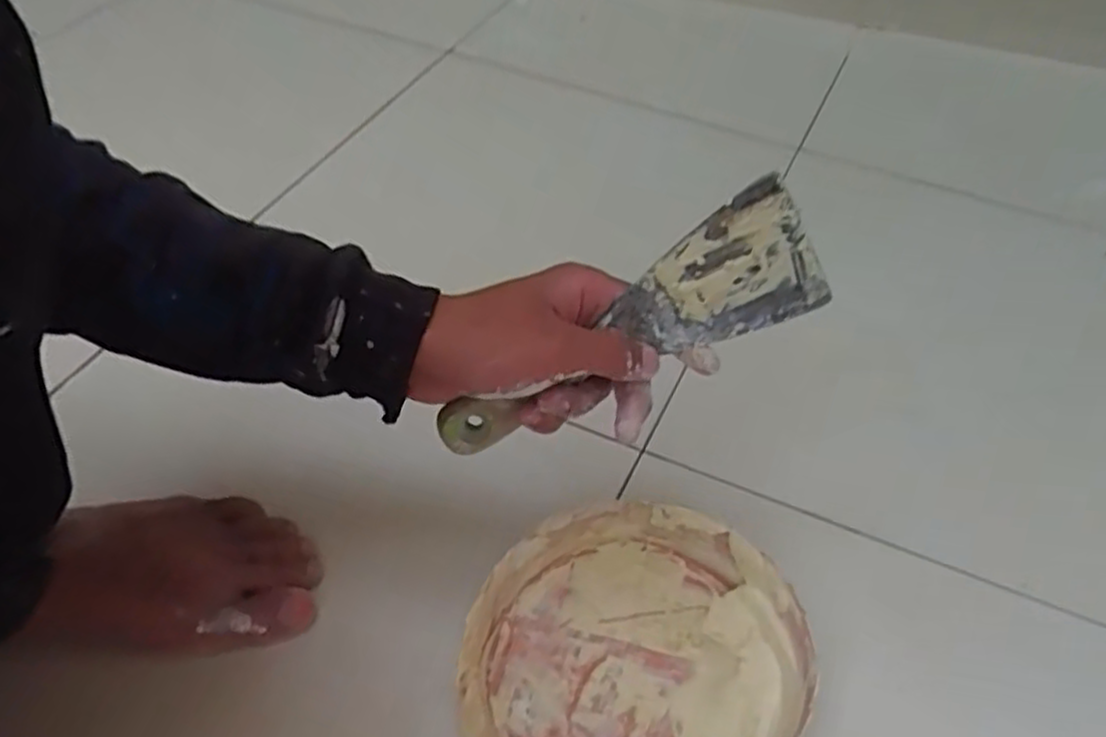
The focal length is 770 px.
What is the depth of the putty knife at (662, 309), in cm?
37.7
